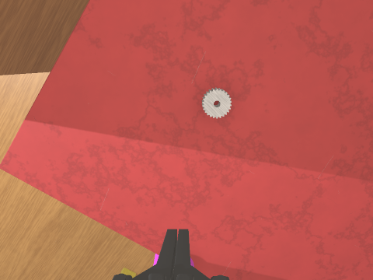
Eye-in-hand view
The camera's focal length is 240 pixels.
Report the distance the gear lies ahead of the fingertips along the gripper's heading.
Answer: ~28.1 cm
Left or right: which way must the jaws travel to line up with the gear?
Answer: right
camera image wise should i go up or down to be aiming at the gear
Answer: up
